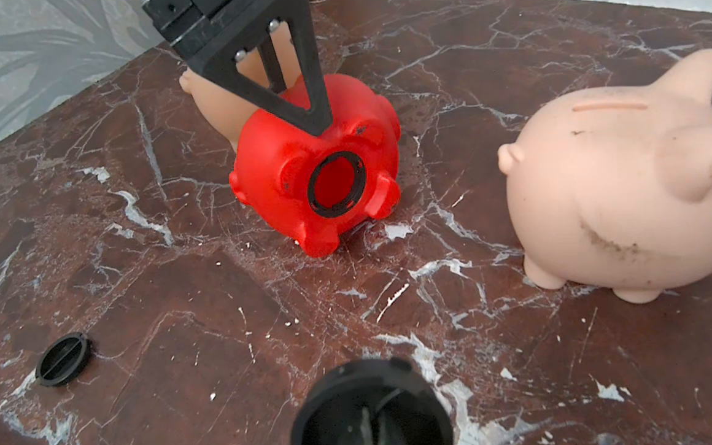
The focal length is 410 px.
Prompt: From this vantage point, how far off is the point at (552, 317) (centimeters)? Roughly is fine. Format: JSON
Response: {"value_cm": 25}

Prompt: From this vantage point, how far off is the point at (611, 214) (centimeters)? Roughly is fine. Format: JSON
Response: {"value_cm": 19}

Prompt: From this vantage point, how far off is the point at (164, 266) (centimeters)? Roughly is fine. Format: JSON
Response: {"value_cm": 34}

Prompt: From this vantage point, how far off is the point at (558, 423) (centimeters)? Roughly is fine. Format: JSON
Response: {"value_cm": 21}

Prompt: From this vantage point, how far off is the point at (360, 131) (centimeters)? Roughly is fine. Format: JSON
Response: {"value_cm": 26}

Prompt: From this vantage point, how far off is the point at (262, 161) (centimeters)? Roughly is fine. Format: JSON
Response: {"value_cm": 25}

